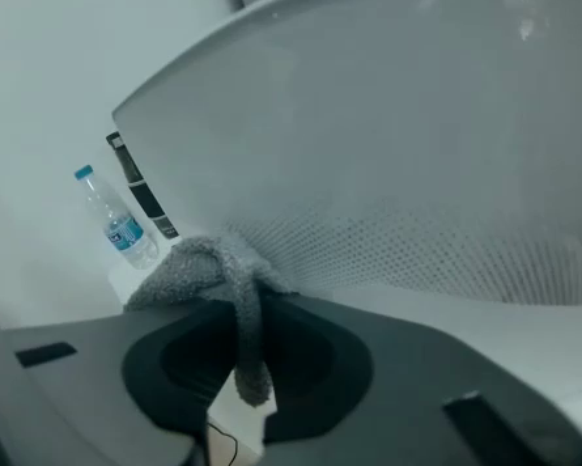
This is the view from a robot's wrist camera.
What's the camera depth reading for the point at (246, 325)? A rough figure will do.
98 mm.
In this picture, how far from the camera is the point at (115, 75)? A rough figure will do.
225 mm.
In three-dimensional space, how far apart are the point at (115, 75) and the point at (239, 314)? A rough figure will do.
507 mm.
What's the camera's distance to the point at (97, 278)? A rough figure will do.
306 mm.
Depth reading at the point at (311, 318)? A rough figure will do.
79 mm.
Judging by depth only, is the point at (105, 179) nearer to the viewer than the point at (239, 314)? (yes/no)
No.
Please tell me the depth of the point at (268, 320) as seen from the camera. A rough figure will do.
99 mm.
